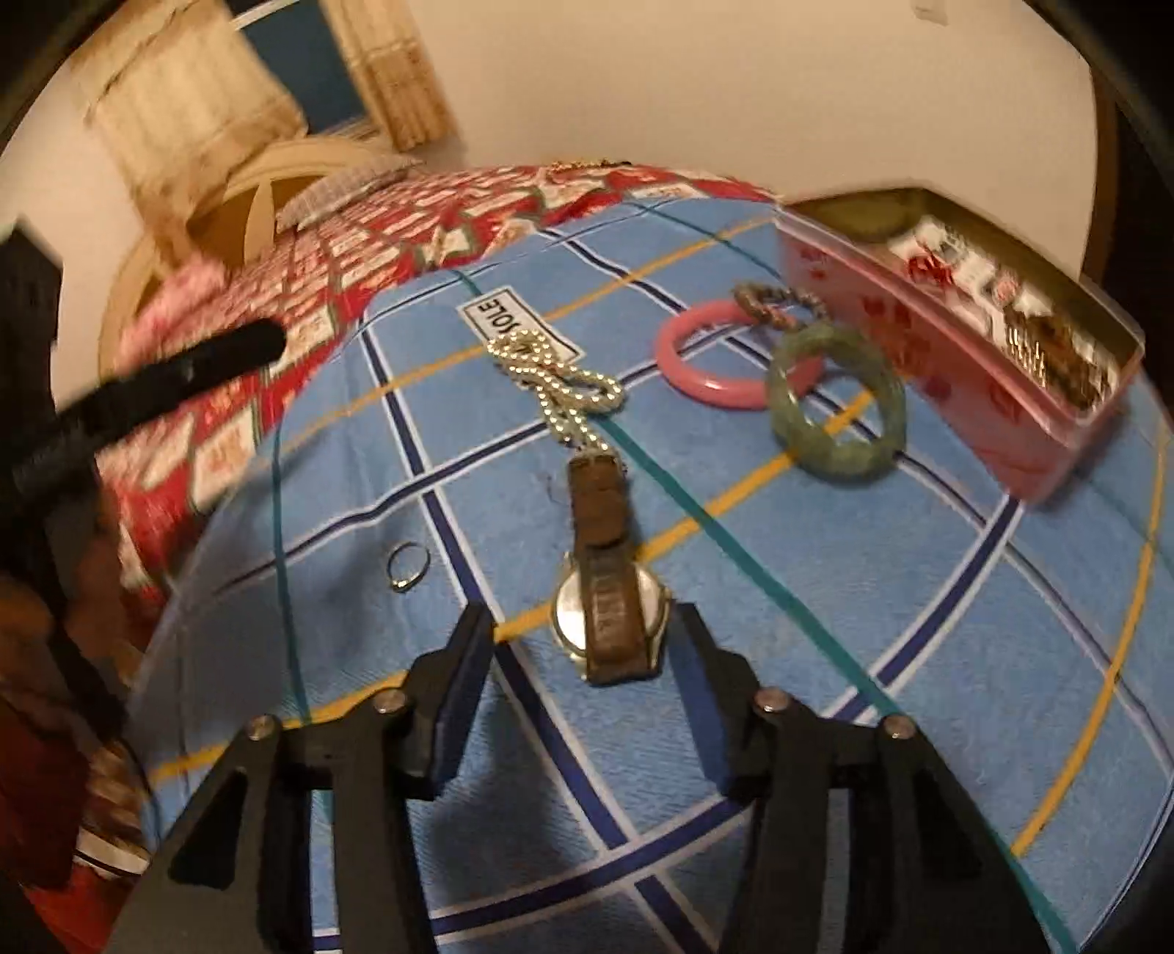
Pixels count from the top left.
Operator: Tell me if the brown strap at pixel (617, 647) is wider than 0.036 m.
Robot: No.
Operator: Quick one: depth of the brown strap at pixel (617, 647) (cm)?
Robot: 10.8 cm.
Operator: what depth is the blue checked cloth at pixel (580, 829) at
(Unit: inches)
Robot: 3.6 in.
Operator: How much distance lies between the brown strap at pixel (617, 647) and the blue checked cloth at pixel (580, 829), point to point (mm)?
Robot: 50 mm.
